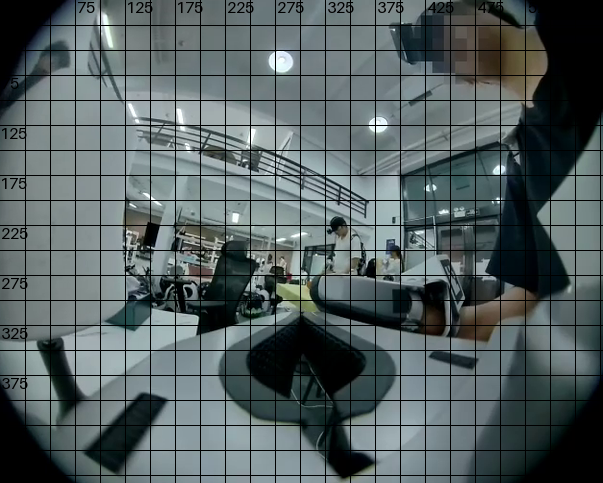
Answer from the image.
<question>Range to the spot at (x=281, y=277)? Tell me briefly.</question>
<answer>Around 3.12 m.</answer>
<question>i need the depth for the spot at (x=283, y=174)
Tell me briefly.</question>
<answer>That's 3.57 m.</answer>
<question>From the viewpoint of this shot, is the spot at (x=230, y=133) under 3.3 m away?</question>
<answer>no</answer>
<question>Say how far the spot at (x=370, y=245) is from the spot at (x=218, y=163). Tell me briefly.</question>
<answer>approx 4.76 m</answer>
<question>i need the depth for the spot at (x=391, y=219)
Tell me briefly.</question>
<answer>The camera is 4.06 m from the spot at (x=391, y=219).</answer>
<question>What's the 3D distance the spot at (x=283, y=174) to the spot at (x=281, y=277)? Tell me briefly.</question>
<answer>About 2.60 m apart.</answer>
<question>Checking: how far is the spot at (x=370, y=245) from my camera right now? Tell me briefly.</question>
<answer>About 4.56 m from the camera.</answer>
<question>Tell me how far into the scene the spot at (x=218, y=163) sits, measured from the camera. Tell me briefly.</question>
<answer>Maybe 2.47 m.</answer>
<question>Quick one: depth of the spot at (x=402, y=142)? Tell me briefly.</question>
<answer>That's 3.51 m.</answer>
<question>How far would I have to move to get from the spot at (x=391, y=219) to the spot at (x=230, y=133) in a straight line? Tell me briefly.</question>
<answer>Straight line: 6.58 m.</answer>
